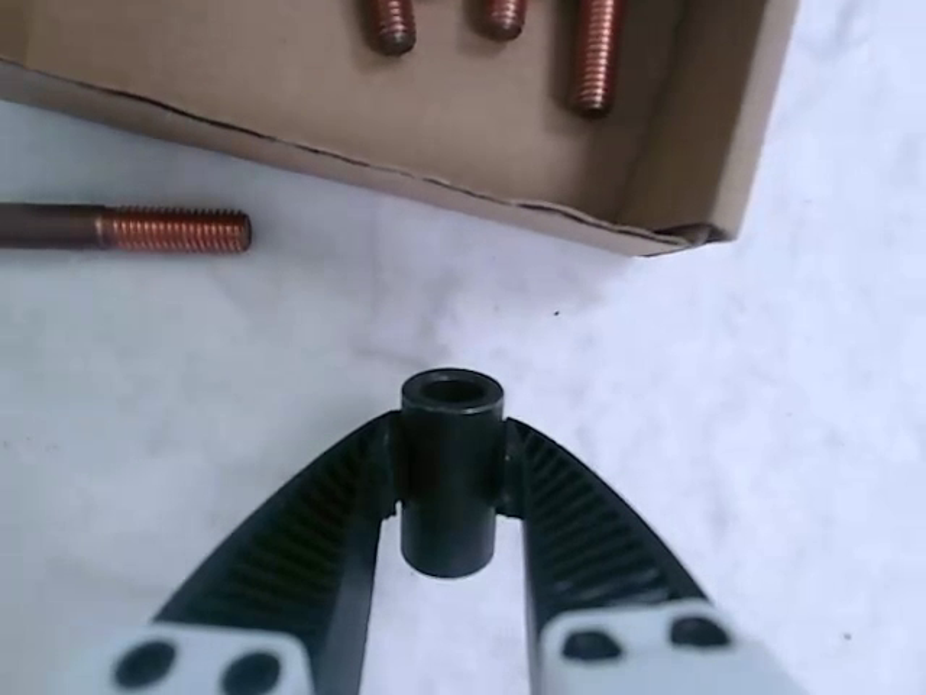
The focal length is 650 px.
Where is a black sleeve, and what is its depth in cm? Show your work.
Position in the image: (450, 478)
Edges: (447, 368), (447, 576)
Apparent span = 576 - 368 = 208 px
True span ≈ 4.1 cm
Depth = focal length · true span / apparent span = 650 · 4.1 / 208 = 12.8 cm
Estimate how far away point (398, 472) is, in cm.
12.5
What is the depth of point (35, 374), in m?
0.146
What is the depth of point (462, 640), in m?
0.155
